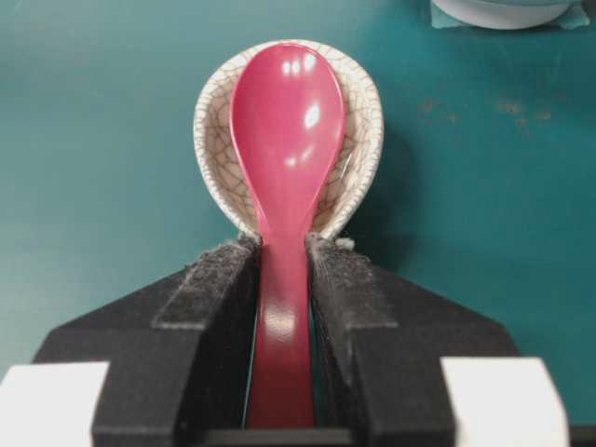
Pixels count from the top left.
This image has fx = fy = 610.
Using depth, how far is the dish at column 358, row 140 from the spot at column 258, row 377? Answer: 0.09 meters
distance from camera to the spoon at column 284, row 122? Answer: 0.20 meters
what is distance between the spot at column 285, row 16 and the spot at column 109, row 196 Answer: 0.12 meters
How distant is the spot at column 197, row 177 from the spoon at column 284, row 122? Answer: 0.05 meters
